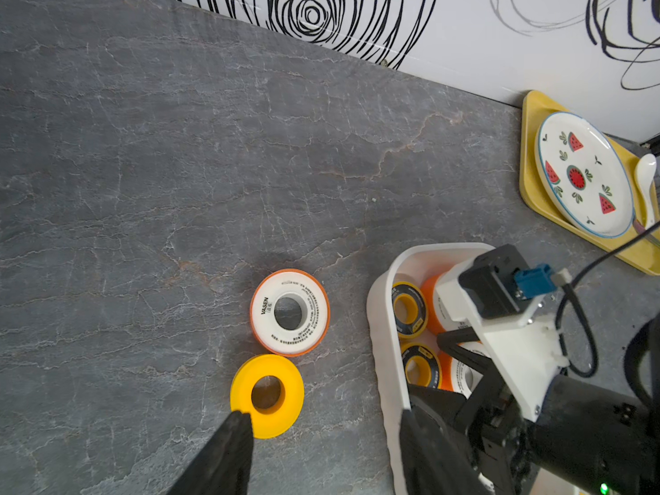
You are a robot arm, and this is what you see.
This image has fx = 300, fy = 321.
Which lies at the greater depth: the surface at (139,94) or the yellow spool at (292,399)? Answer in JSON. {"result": "surface at (139,94)"}
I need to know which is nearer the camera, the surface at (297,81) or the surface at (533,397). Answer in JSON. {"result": "surface at (533,397)"}
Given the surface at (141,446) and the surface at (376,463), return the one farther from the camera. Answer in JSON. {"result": "surface at (376,463)"}
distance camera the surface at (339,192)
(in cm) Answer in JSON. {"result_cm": 34.0}
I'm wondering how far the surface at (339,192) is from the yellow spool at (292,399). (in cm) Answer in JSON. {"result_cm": 20.4}
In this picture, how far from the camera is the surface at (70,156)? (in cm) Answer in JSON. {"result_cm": 25.6}
